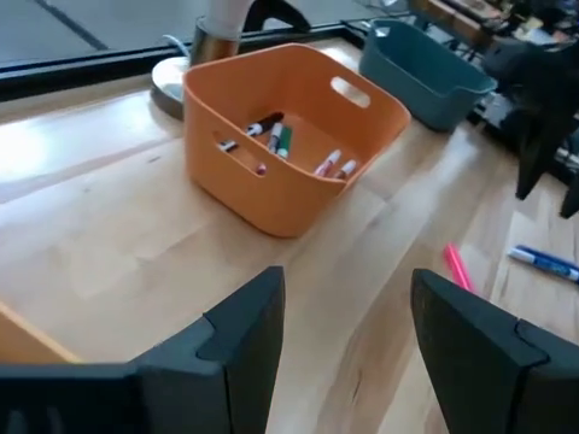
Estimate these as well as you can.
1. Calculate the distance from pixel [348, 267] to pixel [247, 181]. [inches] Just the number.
4.3
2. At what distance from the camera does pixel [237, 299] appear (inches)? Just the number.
3.3
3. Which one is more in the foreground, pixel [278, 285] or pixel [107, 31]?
pixel [278, 285]
